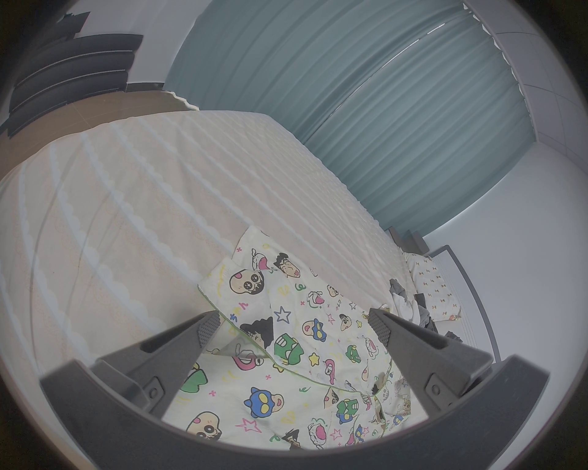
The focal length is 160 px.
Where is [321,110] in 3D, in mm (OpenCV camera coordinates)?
(222, -988, 1048)

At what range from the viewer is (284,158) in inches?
24.92

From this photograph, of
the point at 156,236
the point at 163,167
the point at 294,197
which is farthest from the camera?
the point at 294,197

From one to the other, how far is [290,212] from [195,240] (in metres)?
0.264

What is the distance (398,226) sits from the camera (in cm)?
159.9

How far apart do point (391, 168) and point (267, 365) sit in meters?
1.575

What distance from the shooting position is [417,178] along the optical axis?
1.194m

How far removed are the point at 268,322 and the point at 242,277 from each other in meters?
0.075

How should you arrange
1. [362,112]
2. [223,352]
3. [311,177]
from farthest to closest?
[362,112] > [311,177] > [223,352]

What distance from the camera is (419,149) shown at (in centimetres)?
104.0

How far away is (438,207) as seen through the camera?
131.4 cm

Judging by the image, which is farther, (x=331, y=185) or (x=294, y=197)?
(x=331, y=185)

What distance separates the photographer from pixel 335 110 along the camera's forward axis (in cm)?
103.0

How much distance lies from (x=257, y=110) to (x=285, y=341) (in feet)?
5.096

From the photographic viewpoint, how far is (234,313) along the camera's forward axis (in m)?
0.185

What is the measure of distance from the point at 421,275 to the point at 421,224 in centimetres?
76.1

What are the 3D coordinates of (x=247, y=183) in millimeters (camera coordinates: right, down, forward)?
(-112, -126, 372)

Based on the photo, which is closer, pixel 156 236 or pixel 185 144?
pixel 156 236

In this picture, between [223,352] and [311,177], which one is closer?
[223,352]

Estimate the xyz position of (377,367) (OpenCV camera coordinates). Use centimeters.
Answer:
(21.1, 33.1, 29.2)

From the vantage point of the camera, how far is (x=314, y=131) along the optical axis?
1154 mm

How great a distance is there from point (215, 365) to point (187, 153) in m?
0.390

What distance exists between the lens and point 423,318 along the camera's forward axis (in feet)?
1.673
